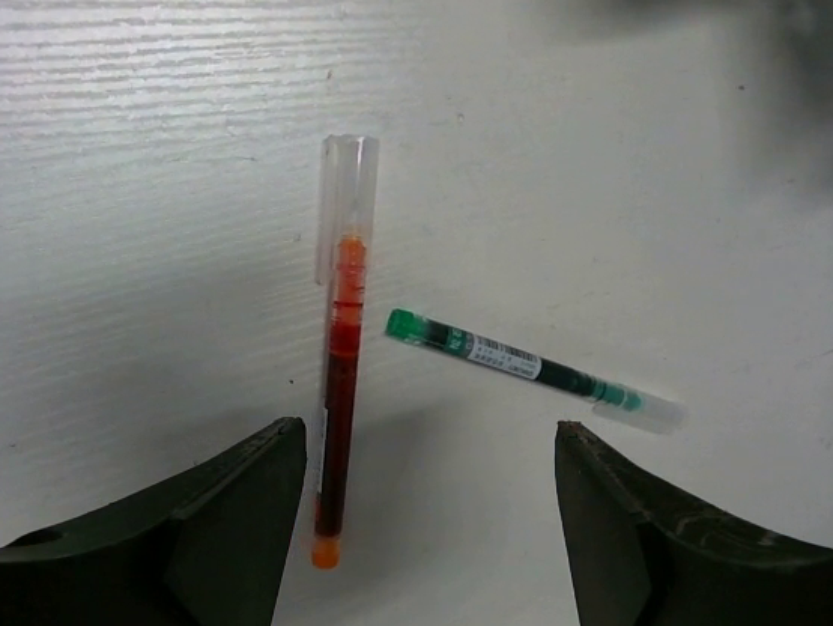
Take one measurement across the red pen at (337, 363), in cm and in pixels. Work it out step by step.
Physical size ≈ 14.2 cm
Edge pixels: (326, 568), (351, 135)
Size in pixels = √((351 - 326)² + (568 - 135)²) = 434 px
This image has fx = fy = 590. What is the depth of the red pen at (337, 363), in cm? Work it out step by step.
Depth = focal length · physical size / size in pixels = 590 · 14.2 / 434 = 19.3 cm
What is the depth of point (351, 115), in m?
0.174
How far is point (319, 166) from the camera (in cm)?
17.4
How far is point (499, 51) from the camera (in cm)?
18.7
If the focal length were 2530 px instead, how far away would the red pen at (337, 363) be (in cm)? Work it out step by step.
Depth = focal length · physical size / size in pixels = 2530 · 14.2 / 434 = 82.8 cm
